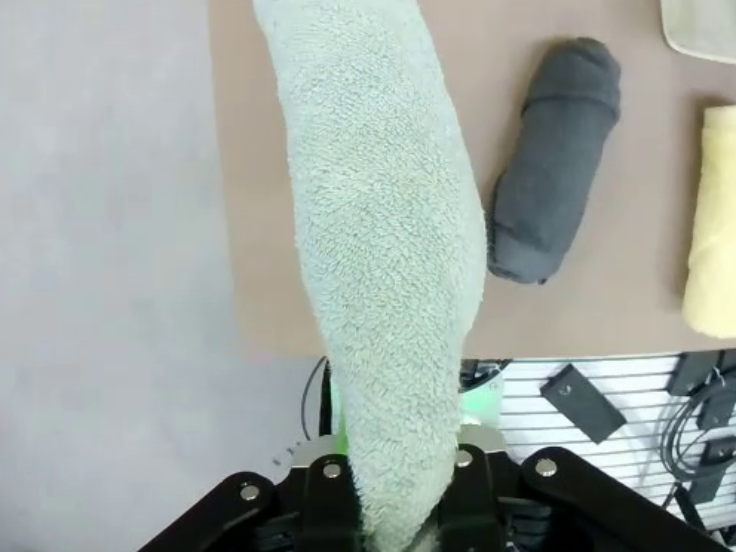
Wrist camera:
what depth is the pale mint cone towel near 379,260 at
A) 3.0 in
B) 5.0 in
B)
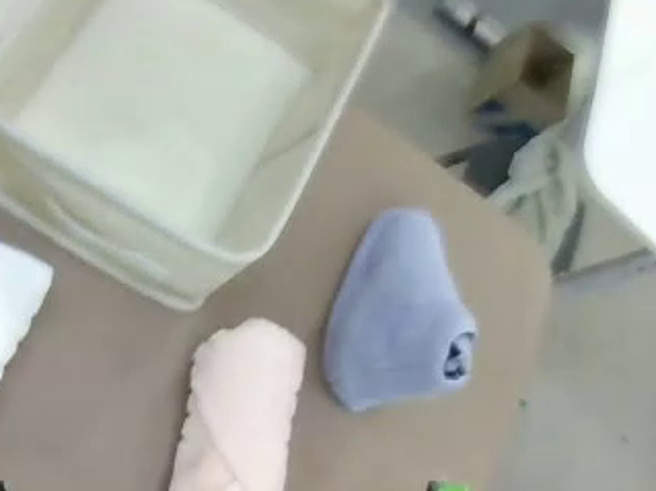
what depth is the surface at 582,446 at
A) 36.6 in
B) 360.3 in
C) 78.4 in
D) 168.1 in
C)
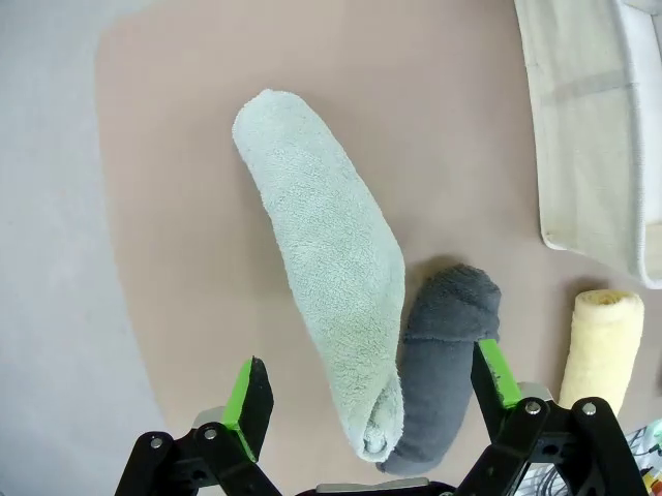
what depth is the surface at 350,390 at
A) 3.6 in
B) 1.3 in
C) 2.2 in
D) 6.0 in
D)
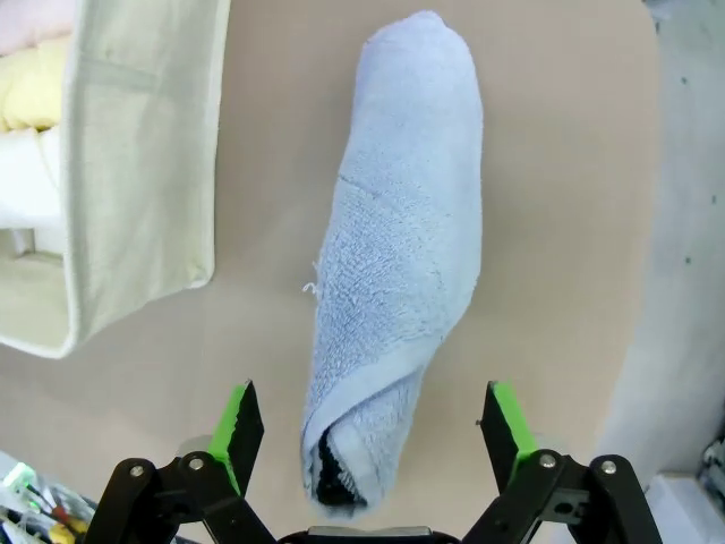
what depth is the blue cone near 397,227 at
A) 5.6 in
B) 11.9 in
A)
